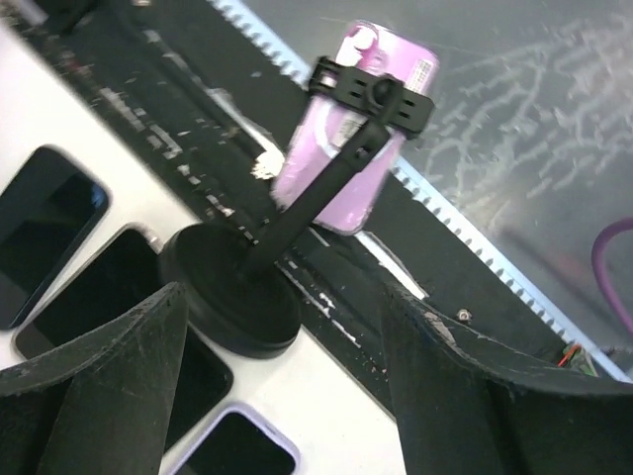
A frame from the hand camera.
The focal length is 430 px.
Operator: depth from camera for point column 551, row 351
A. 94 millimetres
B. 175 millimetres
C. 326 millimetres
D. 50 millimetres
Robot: C
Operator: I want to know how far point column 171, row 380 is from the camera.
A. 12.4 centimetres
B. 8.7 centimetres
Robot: A
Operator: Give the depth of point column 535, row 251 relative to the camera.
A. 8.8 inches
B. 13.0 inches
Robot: B
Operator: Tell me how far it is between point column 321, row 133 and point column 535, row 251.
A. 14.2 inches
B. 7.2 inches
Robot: B
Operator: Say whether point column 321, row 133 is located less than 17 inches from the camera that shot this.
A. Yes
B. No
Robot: A
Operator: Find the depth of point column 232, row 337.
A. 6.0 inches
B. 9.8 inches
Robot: B
